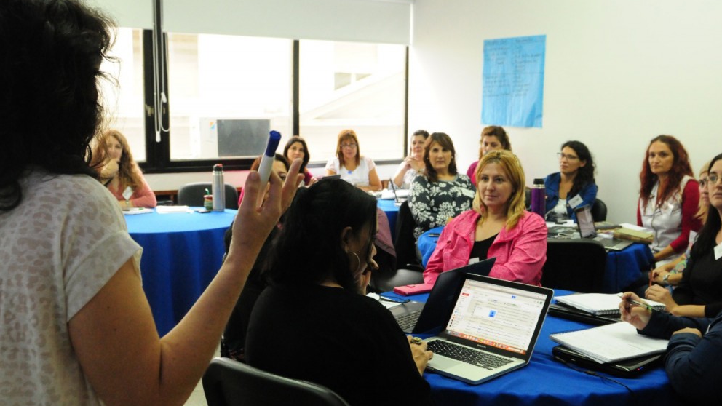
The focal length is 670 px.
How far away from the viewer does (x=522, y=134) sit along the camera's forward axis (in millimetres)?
6717

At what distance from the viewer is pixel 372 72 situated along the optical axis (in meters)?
8.56

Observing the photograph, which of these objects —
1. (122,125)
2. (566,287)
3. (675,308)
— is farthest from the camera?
(122,125)

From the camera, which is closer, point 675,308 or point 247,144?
point 675,308

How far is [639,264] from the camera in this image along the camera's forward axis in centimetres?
416

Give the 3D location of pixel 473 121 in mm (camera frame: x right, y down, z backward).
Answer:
(1248, -909, -7448)

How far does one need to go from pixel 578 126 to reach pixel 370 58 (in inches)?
127

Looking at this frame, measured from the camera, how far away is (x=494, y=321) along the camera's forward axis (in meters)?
2.15

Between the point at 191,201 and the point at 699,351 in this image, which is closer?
the point at 699,351

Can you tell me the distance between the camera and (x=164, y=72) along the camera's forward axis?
6.79 metres

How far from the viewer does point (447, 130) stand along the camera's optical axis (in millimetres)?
7861

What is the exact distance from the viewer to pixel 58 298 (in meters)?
0.80

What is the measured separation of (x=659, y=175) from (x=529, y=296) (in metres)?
3.39

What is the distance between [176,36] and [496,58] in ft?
11.0

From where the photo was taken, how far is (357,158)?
730 cm

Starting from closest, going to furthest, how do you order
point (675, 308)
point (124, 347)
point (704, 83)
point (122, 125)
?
point (124, 347) < point (675, 308) < point (704, 83) < point (122, 125)

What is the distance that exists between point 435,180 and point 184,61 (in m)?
3.31

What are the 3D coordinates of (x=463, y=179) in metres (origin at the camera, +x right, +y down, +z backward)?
(0.83, -0.19, -5.43)

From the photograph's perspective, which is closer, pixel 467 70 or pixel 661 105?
pixel 661 105

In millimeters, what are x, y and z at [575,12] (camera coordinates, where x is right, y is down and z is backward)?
(1935, -1718, -6059)

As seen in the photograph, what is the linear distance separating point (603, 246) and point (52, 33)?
11.8 feet

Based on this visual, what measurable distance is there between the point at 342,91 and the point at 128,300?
7622 mm

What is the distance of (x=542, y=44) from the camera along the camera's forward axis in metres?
6.41
